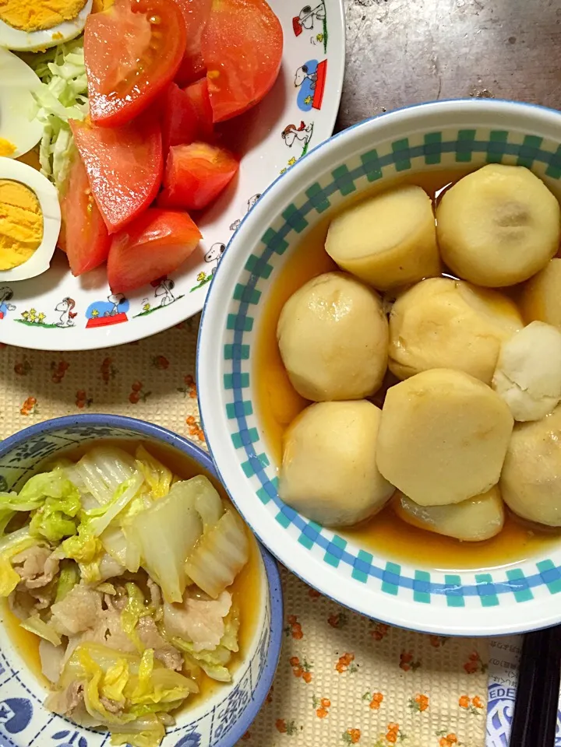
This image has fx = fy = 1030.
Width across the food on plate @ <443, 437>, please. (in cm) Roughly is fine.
5 cm
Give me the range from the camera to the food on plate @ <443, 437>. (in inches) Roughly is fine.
14 in
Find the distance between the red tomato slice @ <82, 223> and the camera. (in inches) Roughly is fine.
17 in
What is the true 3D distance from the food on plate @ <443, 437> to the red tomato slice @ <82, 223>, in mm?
183 mm
